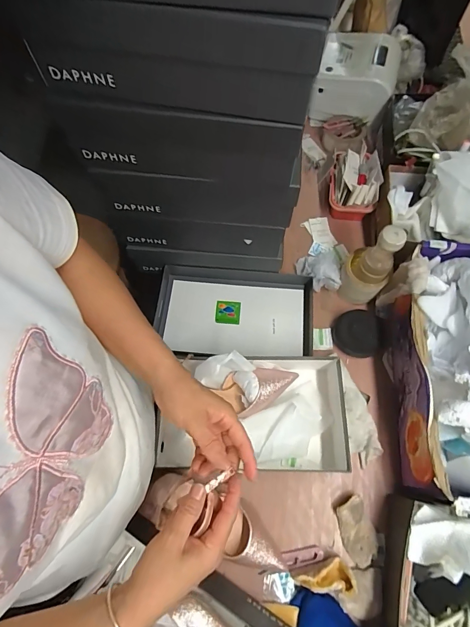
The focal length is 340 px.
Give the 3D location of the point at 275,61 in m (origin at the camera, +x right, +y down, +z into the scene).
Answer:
(0.038, -0.234, 0.321)

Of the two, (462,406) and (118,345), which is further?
(462,406)

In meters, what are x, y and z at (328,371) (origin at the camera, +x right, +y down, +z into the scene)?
(0.176, 0.109, 0.647)

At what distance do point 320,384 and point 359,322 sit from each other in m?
0.14

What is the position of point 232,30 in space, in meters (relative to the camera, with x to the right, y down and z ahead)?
(-0.002, -0.249, 0.305)

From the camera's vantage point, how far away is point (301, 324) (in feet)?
2.23

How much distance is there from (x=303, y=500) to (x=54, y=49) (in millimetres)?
684

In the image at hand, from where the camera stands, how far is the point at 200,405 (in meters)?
0.38

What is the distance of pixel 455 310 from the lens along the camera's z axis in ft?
1.83

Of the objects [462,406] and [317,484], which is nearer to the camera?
[462,406]

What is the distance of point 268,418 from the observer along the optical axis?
59.1 cm

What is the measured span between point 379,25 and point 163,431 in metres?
1.13

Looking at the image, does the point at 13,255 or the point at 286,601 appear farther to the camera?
the point at 286,601

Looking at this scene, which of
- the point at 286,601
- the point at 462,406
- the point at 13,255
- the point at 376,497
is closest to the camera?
the point at 13,255

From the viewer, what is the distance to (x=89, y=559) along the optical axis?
401mm

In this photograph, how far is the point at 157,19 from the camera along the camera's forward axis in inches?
12.11

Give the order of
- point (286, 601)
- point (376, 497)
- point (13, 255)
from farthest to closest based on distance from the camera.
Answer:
point (376, 497), point (286, 601), point (13, 255)

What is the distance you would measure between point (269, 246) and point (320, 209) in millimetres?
275

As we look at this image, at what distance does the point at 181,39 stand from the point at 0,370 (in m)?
0.32

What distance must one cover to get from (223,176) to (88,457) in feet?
1.22

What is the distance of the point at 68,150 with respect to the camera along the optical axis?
45.9cm

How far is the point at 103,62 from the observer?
352mm

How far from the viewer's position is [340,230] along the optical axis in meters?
0.92
